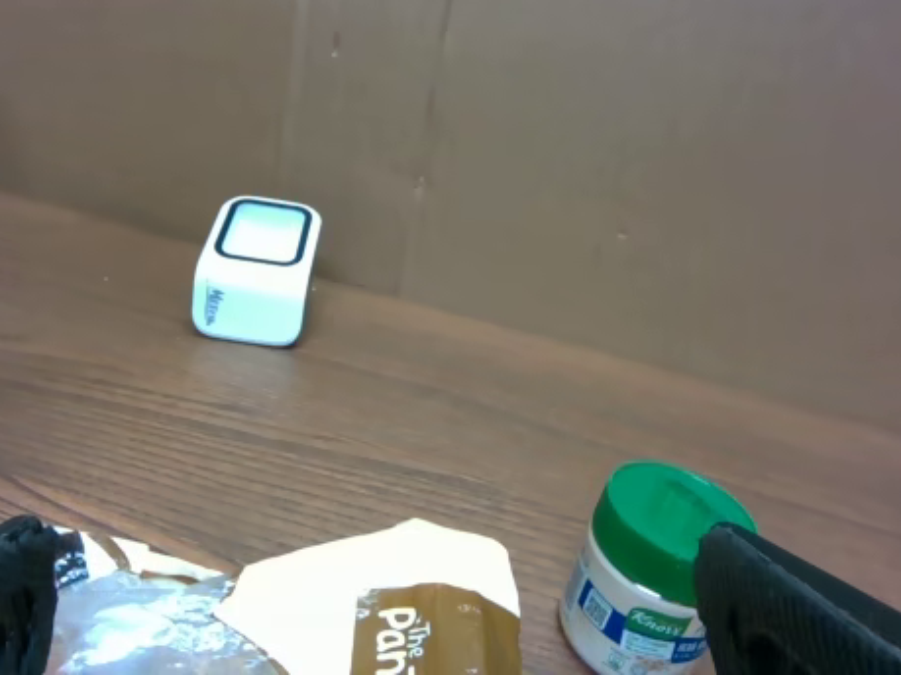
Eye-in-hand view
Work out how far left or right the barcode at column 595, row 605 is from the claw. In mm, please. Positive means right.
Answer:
90
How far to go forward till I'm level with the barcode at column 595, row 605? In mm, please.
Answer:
133
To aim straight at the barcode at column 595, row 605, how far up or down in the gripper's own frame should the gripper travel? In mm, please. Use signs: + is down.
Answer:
162
